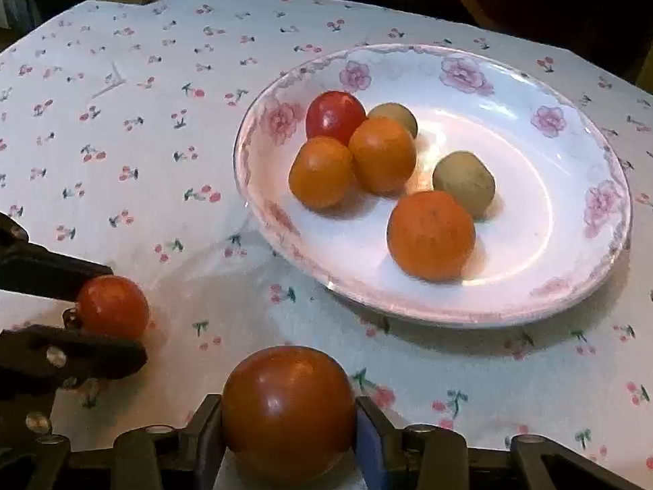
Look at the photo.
### Moving leftward in the image from the large brownish-red tomato at pixel (288, 400), is the gripper heading toward or away from the orange at pixel (430, 229)?
away from

### If the orange at pixel (430, 229) tows the large brownish-red tomato at pixel (288, 400) behind it, which way is the pair heading in the image, left or right?
right

### Should the camera swing left or right to carry the white floral plate at pixel (554, 229) away from the centre of the view?
left

### Sweeping your gaze up the frame from its lower edge, which would you notice first, the orange at pixel (430, 229) or the large brownish-red tomato at pixel (288, 400)?
the large brownish-red tomato

